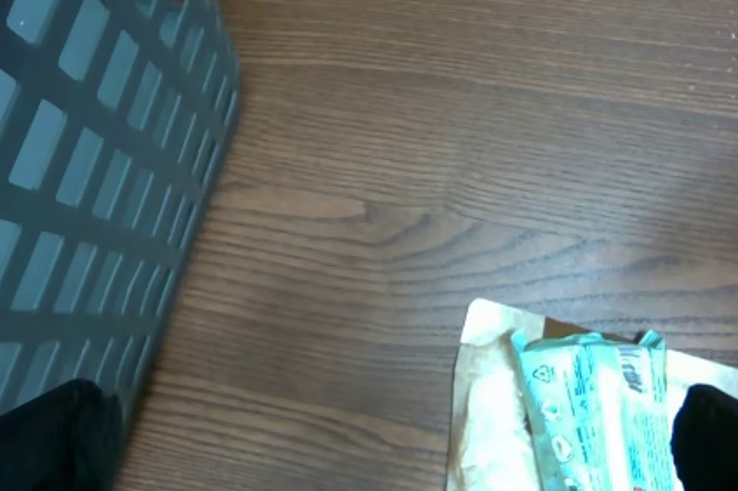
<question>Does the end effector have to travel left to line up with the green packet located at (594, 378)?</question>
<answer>No</answer>
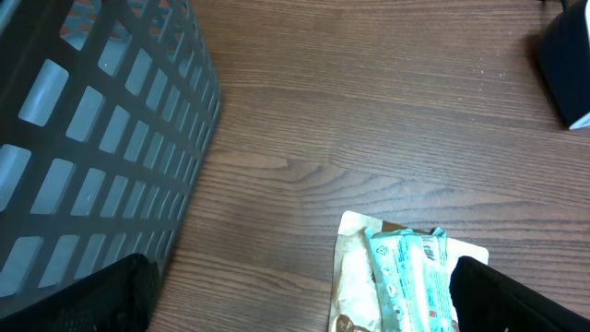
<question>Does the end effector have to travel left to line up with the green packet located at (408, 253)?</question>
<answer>No</answer>
